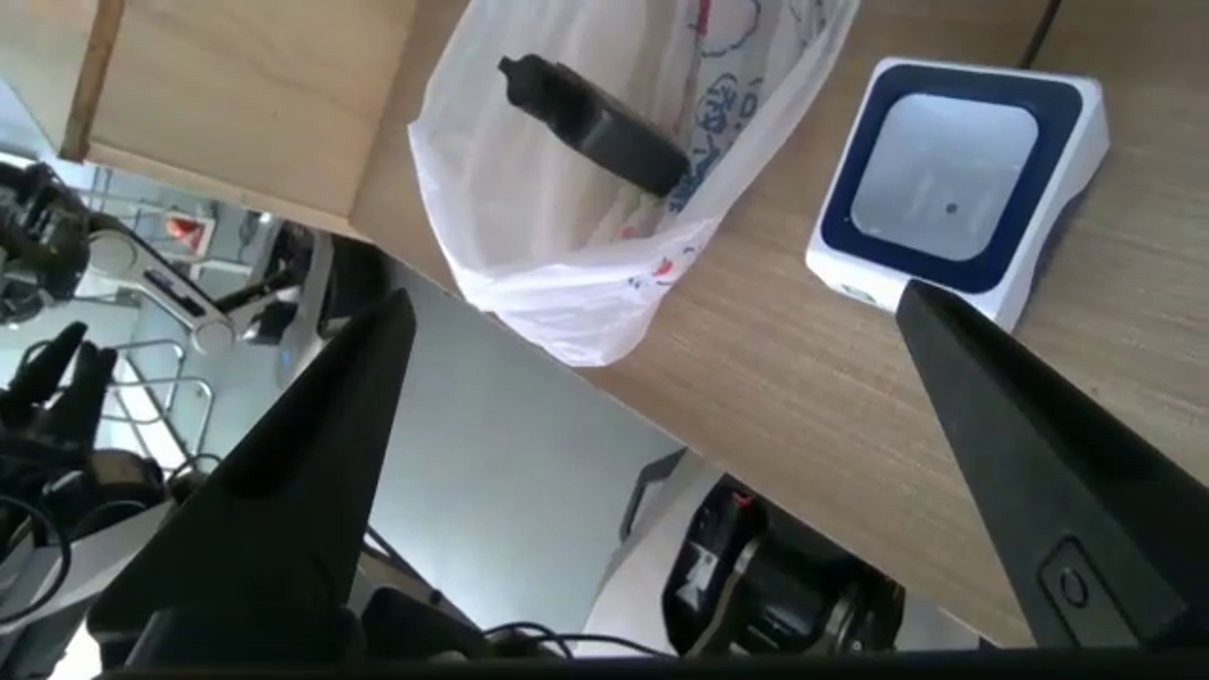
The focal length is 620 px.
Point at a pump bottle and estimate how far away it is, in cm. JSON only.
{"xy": [605, 123], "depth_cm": 36.9}
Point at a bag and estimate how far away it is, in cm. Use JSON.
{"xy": [565, 284], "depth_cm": 34.8}
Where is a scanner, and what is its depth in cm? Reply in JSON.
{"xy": [954, 180], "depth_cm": 27.5}
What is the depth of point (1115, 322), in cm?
27.5
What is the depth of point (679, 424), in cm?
40.6
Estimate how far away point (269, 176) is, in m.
0.658
